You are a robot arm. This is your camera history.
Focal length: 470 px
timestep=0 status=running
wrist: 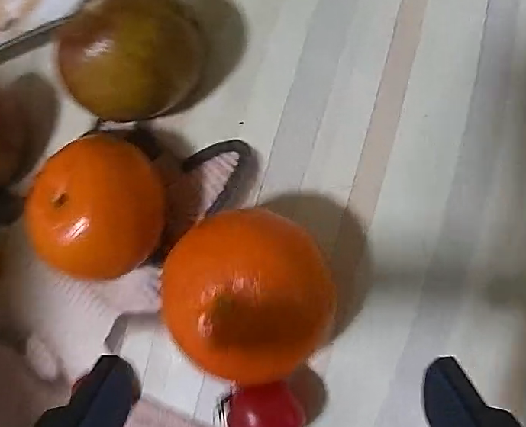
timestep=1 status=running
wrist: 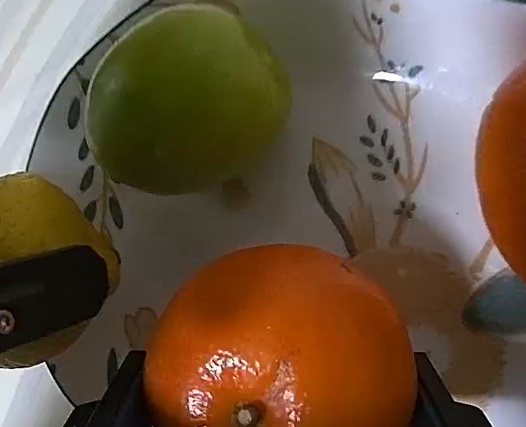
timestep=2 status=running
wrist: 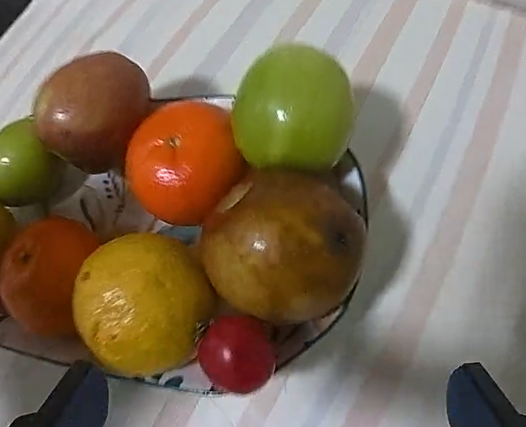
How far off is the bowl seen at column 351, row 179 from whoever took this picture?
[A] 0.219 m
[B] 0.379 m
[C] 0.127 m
A
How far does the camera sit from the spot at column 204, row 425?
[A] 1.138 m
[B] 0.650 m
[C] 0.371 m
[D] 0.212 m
D
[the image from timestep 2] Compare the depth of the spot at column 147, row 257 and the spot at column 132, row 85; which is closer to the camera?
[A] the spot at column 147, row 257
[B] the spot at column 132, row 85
A
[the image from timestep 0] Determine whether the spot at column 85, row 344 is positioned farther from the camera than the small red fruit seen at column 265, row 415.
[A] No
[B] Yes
B
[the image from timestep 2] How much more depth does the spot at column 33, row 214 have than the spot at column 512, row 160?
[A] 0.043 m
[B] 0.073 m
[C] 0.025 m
A
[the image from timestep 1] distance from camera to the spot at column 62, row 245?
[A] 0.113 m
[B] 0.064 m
A
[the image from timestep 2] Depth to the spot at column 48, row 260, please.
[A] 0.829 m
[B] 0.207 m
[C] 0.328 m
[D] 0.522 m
B
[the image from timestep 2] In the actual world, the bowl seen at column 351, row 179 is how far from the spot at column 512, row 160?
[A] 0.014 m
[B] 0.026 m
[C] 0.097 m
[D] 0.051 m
C
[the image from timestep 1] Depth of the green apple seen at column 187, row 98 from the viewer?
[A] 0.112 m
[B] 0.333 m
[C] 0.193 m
A
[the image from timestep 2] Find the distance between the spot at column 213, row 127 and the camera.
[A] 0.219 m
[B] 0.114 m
A
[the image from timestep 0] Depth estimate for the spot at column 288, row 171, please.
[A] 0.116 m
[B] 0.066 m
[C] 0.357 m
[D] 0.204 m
D
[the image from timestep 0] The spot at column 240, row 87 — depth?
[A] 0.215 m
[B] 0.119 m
A
